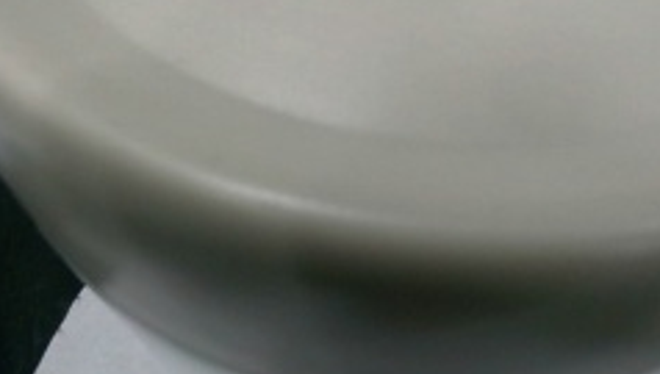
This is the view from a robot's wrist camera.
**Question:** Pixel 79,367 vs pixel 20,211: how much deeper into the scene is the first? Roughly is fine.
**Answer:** 98 millimetres

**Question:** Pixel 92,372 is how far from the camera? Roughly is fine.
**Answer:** 174 millimetres

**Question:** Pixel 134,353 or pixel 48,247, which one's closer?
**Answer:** Pixel 48,247

